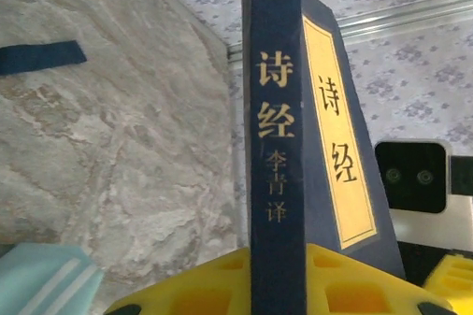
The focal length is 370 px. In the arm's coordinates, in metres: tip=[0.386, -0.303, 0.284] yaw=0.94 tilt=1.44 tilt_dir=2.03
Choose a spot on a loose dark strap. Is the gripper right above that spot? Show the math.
Loose dark strap: pixel (24, 58)
Spot straight below the gripper: left of the image
Offset right in the image ≈ 0.064 m
Offset up in the image ≈ 0.212 m
Image right, in the arm's axes = (cos(yaw), sin(yaw)) = (cos(0.94), sin(0.94)) = (0.590, 0.808)
Image up, in the arm's axes = (-sin(yaw), cos(yaw)) = (-0.808, 0.590)
Move = offset right × image right + offset up × image up = 0.064 × (0.590, 0.808) + 0.212 × (-0.808, 0.590) = (-0.134, 0.177) m
Target = tip + move = (0.386, -0.303) + (-0.134, 0.177) = (0.252, -0.126) m
Length of the move = √((-0.134)² + 0.177²) = 0.222 m
Lined up (within 0.02 m)? 0.222 ≥ 0.02, so no
